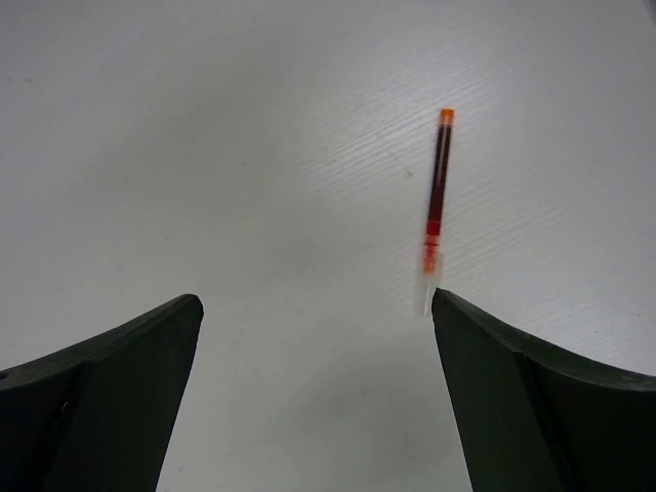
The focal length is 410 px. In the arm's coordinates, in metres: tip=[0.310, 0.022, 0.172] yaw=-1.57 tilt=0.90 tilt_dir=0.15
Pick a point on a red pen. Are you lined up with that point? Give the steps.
Red pen: at (432, 267)
Where the gripper would land if lowered straight down: (363, 276)
Error right in the picture ≈ 0.049 m
Error up in the picture ≈ 0.007 m
Picture right, in the arm's axes = (cos(yaw), sin(yaw)) = (cos(-1.57), sin(-1.57)) = (0.001, -1.000)
Picture up, in the arm's axes = (-sin(yaw), cos(yaw)) = (1.000, 0.001)
Move = error right × picture right + error up × picture up = 0.049 × (0.001, -1.000) + 0.007 × (1.000, 0.001) = (0.007, -0.049) m
Target = tip + move = (0.310, 0.022) + (0.007, -0.049) = (0.317, -0.027) m
Distance to move = √(0.007² + (-0.049)²) = 0.049 m
Lined up (within 0.02 m)? 0.049 ≥ 0.02, so no
